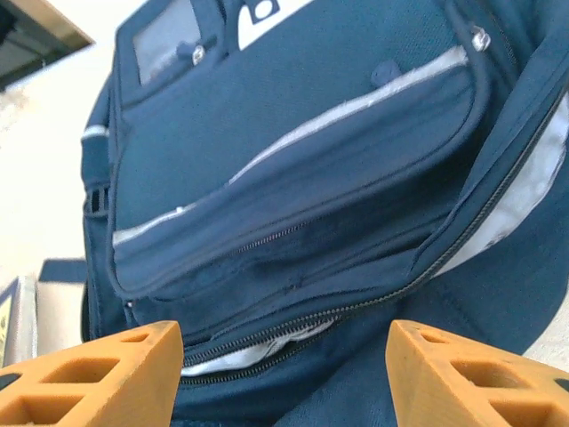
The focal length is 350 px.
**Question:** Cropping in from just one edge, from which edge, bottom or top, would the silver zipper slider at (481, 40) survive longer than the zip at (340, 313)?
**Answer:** bottom

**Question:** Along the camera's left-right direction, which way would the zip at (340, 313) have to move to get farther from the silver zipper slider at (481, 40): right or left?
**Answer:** left

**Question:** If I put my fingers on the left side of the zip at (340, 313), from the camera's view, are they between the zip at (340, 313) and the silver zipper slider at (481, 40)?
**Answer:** no

